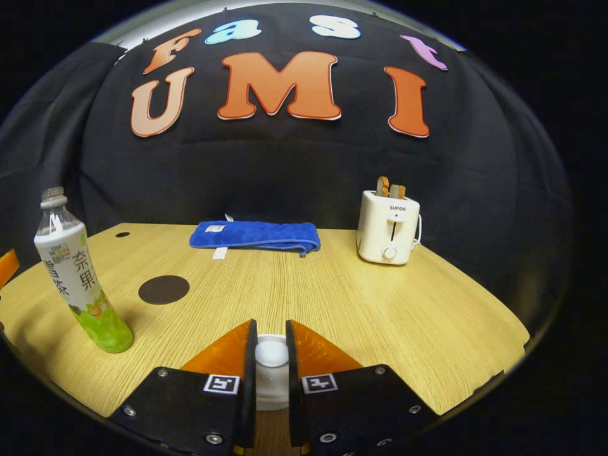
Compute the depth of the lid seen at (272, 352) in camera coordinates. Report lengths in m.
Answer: About 0.111 m.
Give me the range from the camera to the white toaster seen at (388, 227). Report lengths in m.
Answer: About 0.441 m.
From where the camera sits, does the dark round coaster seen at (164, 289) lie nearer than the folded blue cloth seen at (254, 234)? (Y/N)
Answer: Y.
